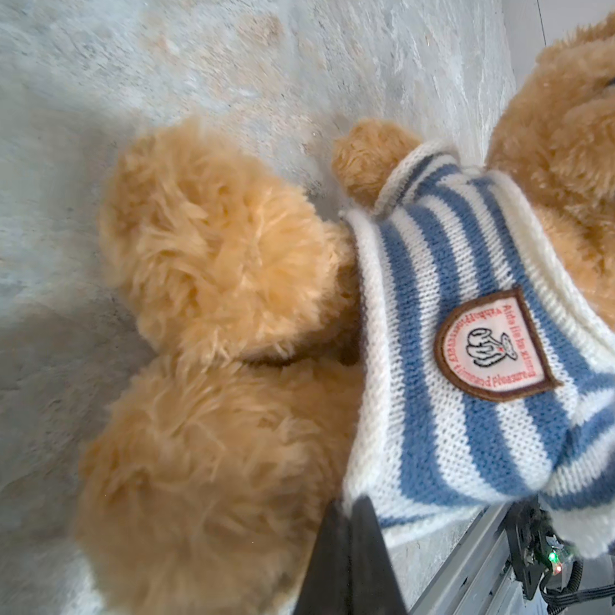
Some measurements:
If the image is split into two equal columns numbered 0 and 1 from the right, which holds the embroidered cloth badge, column 1 or column 0? column 0
If the photo were rotated 180 degrees, which side would the embroidered cloth badge end up on, right or left? left
